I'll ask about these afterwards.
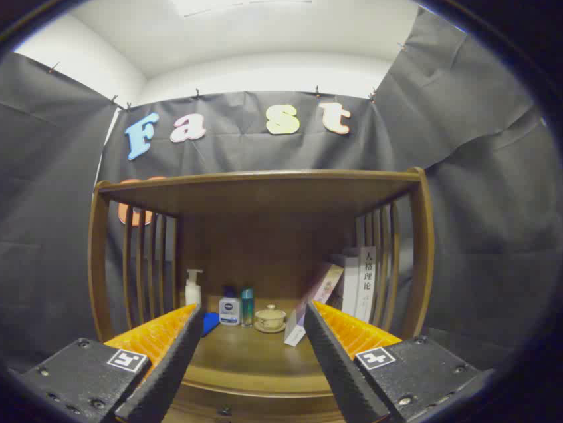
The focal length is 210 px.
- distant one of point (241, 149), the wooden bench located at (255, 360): Point (241, 149)
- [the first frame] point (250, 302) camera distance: 52.4 centimeters
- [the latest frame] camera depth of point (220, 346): 36.7 centimeters
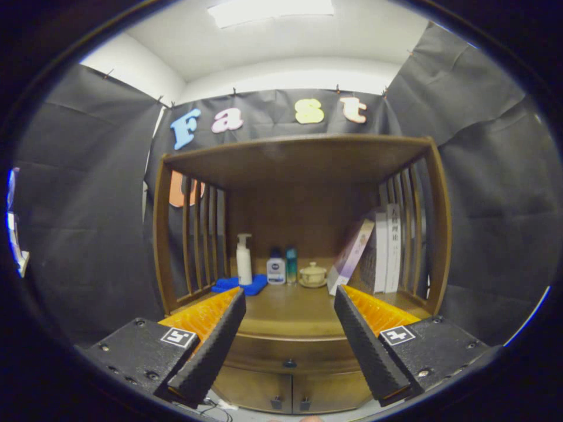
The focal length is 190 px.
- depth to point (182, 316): 8.2 centimeters
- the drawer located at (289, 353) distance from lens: 23.1 centimeters
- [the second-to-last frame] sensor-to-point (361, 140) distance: 113.1 centimeters
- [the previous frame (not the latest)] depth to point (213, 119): 109.9 centimeters
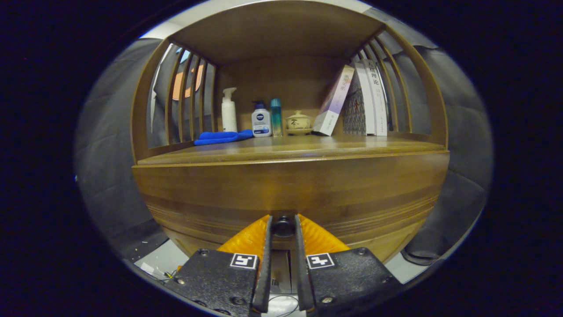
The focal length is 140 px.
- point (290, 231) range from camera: 11.8 centimeters
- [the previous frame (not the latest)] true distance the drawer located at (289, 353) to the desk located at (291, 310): 13.2 centimeters
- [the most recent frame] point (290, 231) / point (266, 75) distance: 50.8 centimeters
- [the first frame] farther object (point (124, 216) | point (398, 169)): Point (398, 169)
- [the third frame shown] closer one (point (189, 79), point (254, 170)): Point (254, 170)
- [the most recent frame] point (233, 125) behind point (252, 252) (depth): 31.2 centimeters
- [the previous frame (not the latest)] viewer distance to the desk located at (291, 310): 35.9 centimeters
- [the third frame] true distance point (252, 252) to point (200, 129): 40.9 centimeters
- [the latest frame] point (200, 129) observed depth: 36.1 centimeters
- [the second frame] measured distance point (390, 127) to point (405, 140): 107.2 centimeters
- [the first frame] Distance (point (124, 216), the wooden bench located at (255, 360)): 96.1 centimeters
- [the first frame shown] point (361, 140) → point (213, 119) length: 86.6 centimeters
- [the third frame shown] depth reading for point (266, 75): 40.3 centimeters
